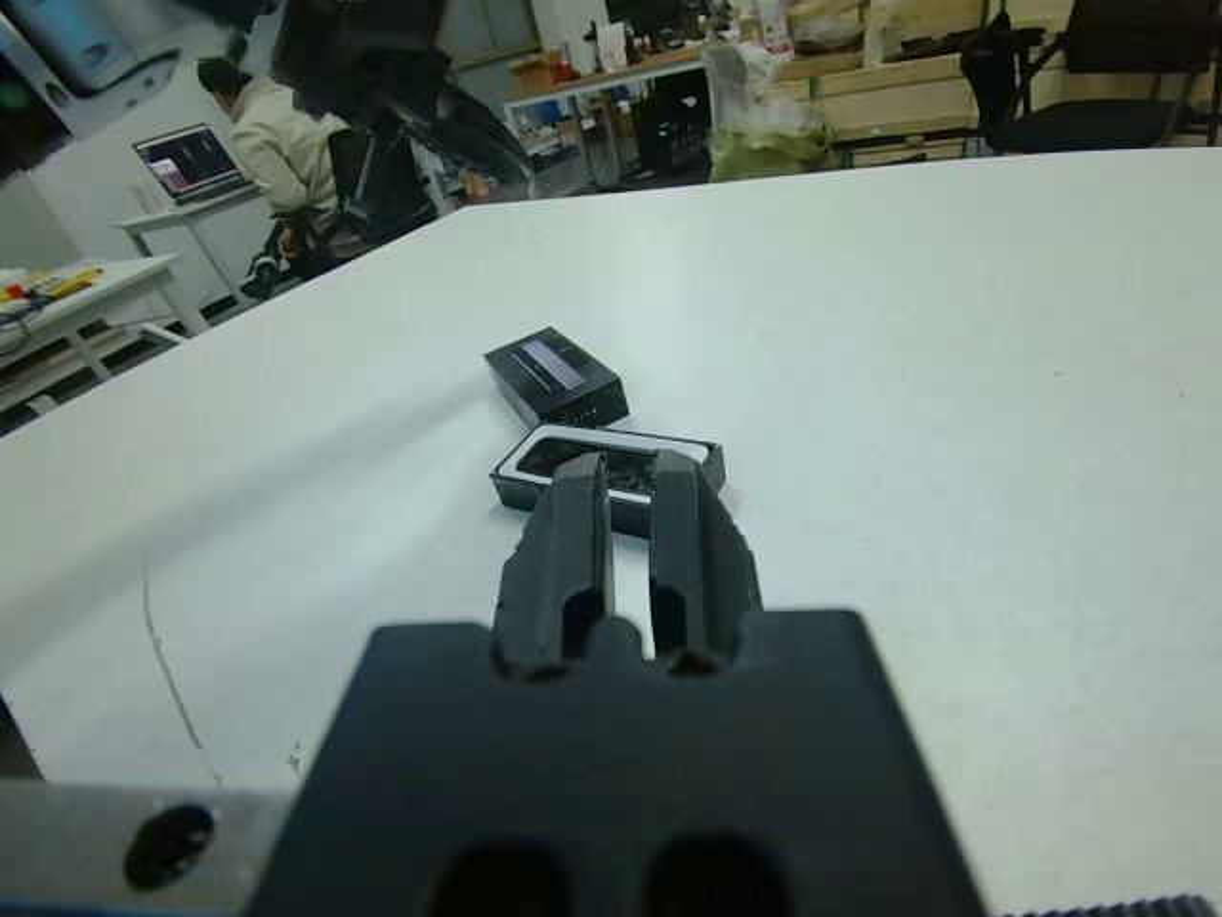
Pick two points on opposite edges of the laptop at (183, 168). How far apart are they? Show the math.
True span ≈ 30.9 cm
Edge pixels: (160, 185), (220, 143)
Apparent span = √((220 − 160)² + (185 − 143)²) = 73 px
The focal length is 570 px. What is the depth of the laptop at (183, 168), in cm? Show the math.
Distance = focal length × true span ÷ apparent span = 570 × 30.9 ÷ 73 = 241.3 cm
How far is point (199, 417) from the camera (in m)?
0.479
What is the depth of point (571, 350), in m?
0.363
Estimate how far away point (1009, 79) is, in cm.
182.2
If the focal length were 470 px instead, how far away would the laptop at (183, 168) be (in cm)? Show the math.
Distance = focal length × true span ÷ apparent span = 470 × 30.9 ÷ 73 = 198.9 cm
